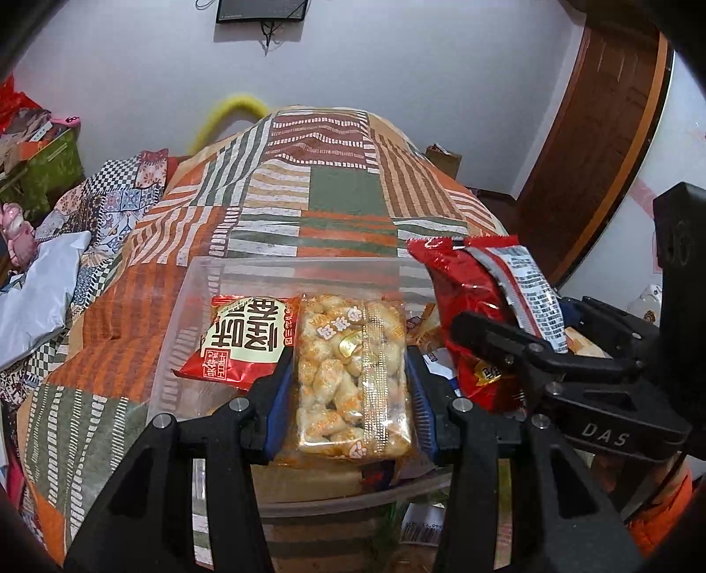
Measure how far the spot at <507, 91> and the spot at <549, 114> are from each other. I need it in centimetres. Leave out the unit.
52.5
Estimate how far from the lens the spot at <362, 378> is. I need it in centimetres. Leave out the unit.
9.7
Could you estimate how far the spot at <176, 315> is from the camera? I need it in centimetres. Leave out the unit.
13.3
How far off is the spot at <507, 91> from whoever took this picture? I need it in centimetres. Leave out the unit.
126.6
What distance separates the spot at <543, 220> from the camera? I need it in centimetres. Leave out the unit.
170.7
